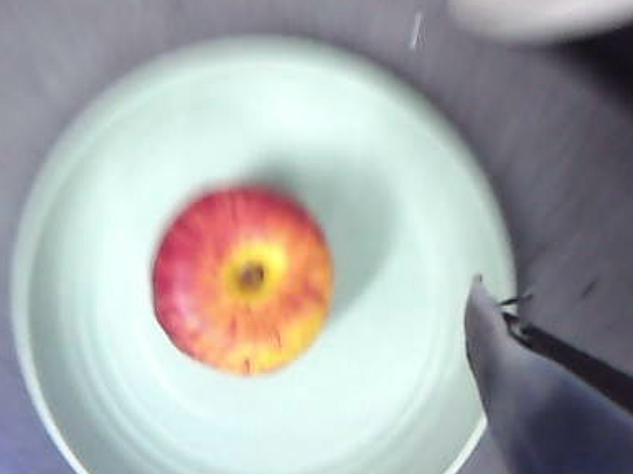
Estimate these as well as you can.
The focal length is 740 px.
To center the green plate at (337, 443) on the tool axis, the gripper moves 50 mm to the right and 142 mm down.
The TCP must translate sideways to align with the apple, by 9 mm to the right.
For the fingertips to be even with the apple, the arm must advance 112 mm.
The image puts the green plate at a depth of 306 mm.
